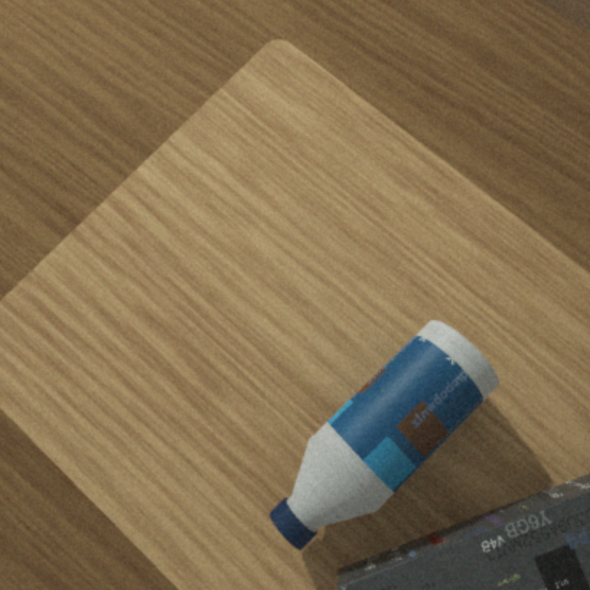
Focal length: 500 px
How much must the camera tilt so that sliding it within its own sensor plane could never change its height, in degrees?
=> 16
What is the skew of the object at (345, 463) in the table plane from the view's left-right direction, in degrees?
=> 43
